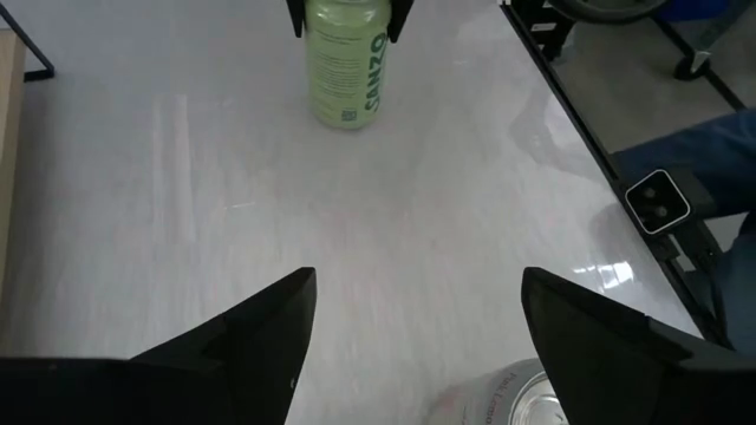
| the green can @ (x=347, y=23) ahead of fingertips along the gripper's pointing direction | 19 centimetres |
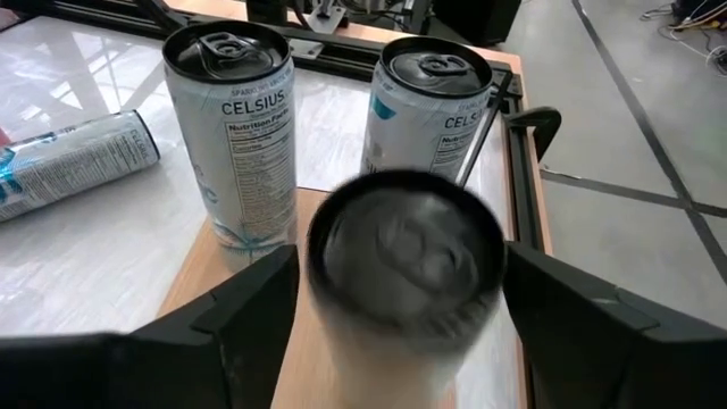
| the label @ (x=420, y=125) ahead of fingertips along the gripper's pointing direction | 8 centimetres |
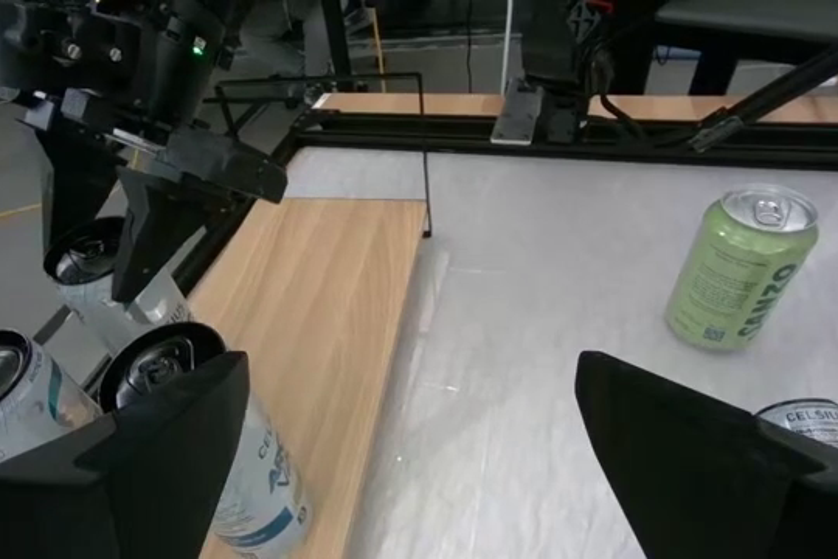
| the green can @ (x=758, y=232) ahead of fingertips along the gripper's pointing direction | 22 centimetres |
